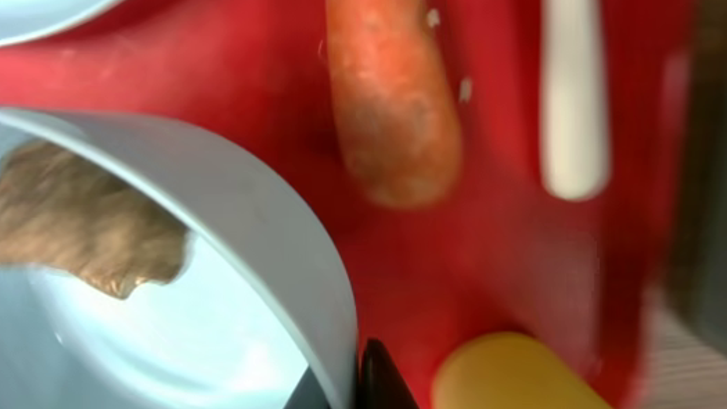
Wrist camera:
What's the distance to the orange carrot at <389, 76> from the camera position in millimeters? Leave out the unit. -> 119
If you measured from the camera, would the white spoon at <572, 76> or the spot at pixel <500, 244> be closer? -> white spoon at <572, 76>
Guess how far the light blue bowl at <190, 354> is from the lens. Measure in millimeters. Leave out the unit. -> 134
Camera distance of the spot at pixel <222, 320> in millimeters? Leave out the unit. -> 131
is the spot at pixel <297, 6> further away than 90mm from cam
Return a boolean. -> True
